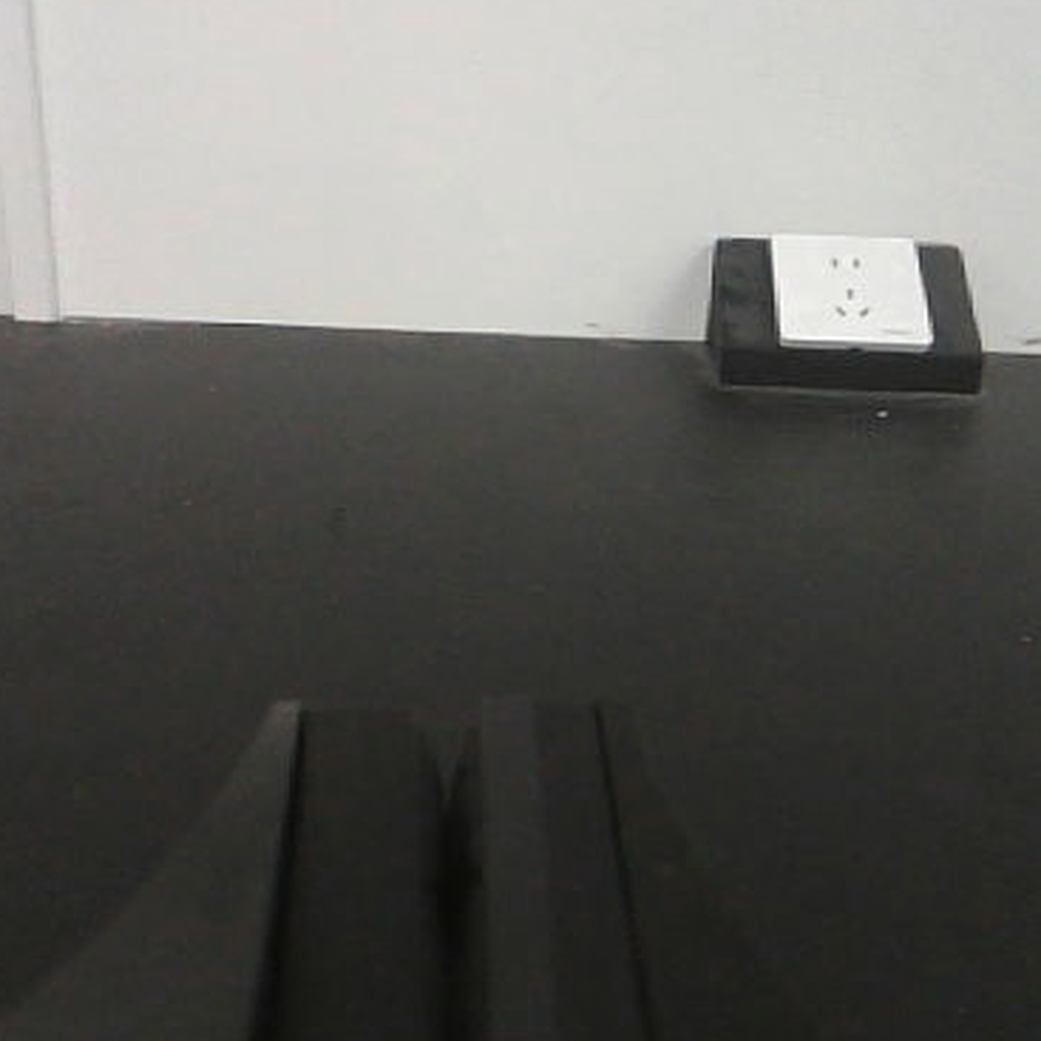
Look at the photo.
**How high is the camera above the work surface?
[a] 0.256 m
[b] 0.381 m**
[a] 0.256 m

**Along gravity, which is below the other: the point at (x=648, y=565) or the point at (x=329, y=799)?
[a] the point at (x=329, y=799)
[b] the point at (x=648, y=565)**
[b] the point at (x=648, y=565)

